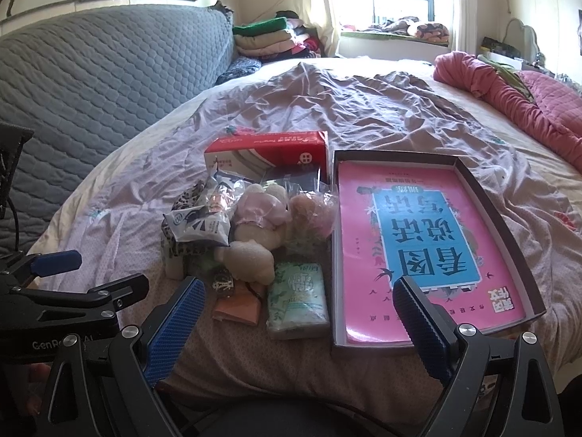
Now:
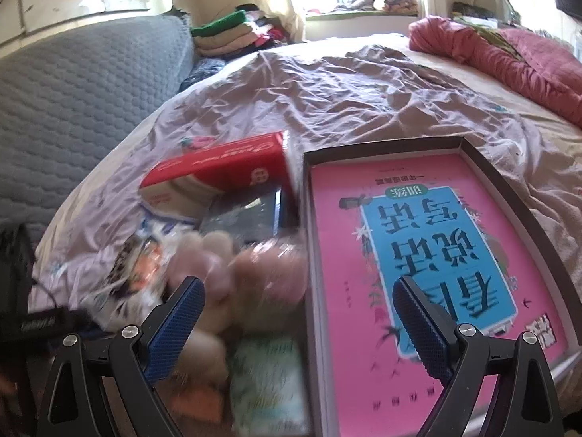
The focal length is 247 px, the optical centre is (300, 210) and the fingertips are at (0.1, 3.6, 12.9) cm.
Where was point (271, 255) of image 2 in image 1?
[318, 198]
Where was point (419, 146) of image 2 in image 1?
[422, 159]
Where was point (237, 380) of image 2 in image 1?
[276, 286]
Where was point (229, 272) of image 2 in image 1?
[287, 207]
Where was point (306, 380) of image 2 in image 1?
[326, 290]
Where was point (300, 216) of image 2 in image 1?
[331, 190]
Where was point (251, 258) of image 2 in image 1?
[306, 197]
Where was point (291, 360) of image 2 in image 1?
[317, 275]
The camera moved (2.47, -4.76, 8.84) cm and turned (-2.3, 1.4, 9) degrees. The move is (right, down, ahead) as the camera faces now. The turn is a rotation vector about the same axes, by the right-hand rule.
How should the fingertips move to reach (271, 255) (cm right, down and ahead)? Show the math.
In image 1: (318, 198)
Lens distortion: small
Without the rotation = (318, 198) rotated by (2.3, -1.4, -9) degrees = (309, 186)
Parallax in y = 186 - 255 = -69 px
Pixels from centre = 186 - 210 = -24 px
Depth = (focal length · move down - pixels from centre · move ahead) / parallax = (247 · (-4.76) - (-24) · 8.84) / (-69) = (-1175.72 - (-212.16)) / (-69) = -963.56 / (-69) = 14.0 cm
Right of the camera = (x - centre x) · depth / focal length = (271 - 300) · 14.0 / 247 = -1.6 cm
Down from the camera = (y - centre y) · depth / focal length = (255 - 210) · 14.0 / 247 = 2.6 cm
From the fingertips = (right, down, depth) - fingertips = (-1.6, 2.6, 14.0) - (0.1, 3.6, 12.9) = (-1.7, -1.0, 1.1) cm
Would closing now pinch that exact spot? maybe
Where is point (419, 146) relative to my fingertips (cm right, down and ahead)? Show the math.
In image 1: (422, 159)
Lens distortion: too large to triangulate
Estimated depth ≈ 28.5 cm
Right of the camera ≈ 15.3 cm
Down from the camera ≈ -8.2 cm
From the fingertips = (right, down, depth) - fingertips = (15.3, -8.2, 28.5) - (0.1, 3.6, 12.9) = (15.2, -11.8, 15.6) cm
Would closing now pinch that exact spot? no
